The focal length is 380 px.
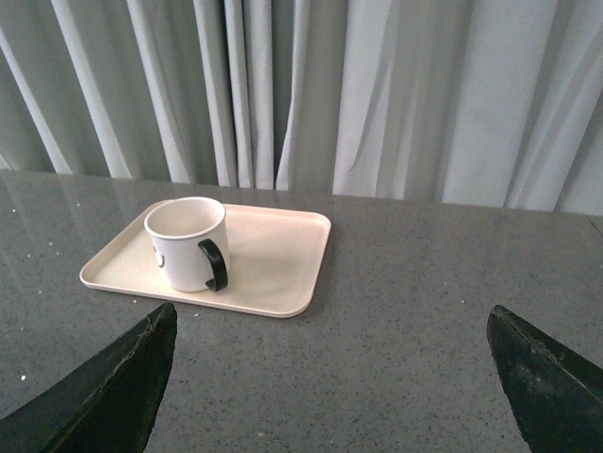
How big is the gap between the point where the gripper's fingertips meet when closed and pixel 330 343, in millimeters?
312

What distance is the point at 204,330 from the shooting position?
0.41 metres

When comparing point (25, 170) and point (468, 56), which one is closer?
point (468, 56)

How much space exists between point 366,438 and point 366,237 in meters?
0.31

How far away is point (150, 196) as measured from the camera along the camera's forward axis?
2.263 feet

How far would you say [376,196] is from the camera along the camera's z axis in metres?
0.67

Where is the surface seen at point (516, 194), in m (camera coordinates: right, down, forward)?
(0.351, -0.059, 0.609)

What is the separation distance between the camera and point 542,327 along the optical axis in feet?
1.34

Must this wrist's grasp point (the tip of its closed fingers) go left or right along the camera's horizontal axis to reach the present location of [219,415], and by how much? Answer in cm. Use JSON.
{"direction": "left", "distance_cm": 8.1}

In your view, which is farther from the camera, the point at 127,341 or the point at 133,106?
the point at 133,106

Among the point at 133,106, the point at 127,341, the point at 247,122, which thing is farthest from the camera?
the point at 133,106

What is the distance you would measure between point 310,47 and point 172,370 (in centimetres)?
47.1

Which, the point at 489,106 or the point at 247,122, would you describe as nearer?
the point at 489,106

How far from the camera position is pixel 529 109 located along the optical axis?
0.52 meters

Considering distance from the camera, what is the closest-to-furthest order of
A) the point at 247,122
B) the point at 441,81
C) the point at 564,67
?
the point at 564,67 → the point at 441,81 → the point at 247,122

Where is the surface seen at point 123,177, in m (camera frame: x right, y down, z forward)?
(-0.363, -0.108, 0.761)

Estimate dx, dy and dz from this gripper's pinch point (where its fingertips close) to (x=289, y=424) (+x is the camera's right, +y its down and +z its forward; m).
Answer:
(-0.018, 0.145, 0.222)

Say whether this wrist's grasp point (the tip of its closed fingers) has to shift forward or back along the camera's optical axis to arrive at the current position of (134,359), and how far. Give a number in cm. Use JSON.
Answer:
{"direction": "back", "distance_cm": 2.4}

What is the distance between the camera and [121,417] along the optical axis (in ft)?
0.24

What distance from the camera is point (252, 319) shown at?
0.43 meters

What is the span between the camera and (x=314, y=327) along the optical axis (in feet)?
1.36

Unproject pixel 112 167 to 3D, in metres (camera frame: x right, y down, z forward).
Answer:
(-0.383, -0.128, 0.754)

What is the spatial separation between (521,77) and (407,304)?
0.34 metres

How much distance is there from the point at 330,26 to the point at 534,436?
57.5 centimetres

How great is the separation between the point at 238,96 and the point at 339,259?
1.017ft

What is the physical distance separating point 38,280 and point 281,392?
36.6 centimetres

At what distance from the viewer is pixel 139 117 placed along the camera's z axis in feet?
2.33
